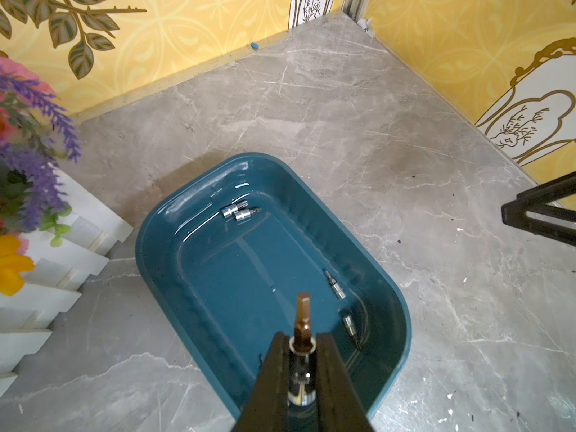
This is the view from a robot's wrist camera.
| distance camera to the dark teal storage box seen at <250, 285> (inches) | 10.7 |
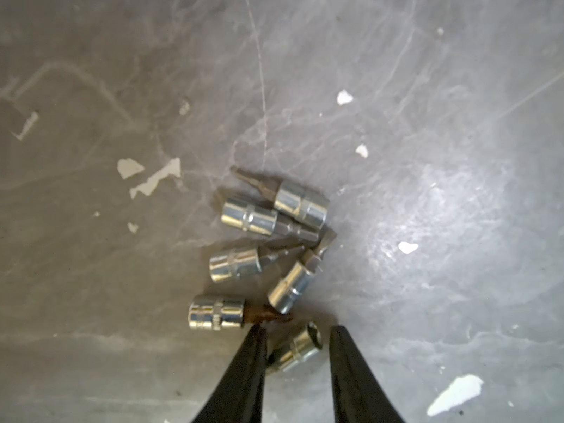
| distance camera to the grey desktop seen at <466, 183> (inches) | 3.2 |
